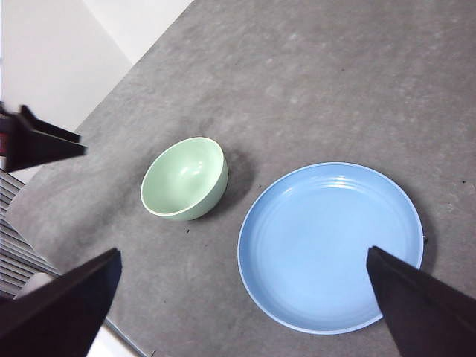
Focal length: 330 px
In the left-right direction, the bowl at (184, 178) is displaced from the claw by 10 cm left.
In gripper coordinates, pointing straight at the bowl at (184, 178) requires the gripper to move down.
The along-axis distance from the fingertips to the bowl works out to 40 cm.
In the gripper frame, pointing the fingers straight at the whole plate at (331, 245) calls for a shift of 10 cm right and 14 cm down.
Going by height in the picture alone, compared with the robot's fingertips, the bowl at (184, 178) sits higher.
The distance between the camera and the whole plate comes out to 38 cm.
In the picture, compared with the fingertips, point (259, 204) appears higher.
